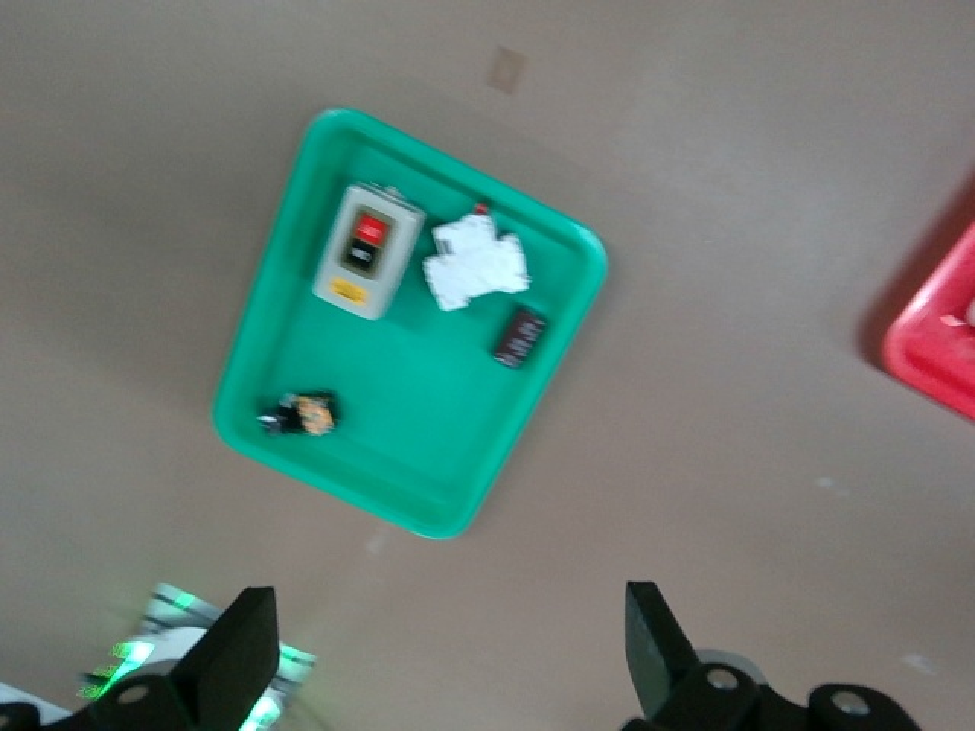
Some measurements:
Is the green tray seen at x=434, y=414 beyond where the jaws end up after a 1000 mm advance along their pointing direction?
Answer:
no
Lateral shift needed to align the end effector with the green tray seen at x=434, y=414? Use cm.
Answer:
4.5 cm to the left
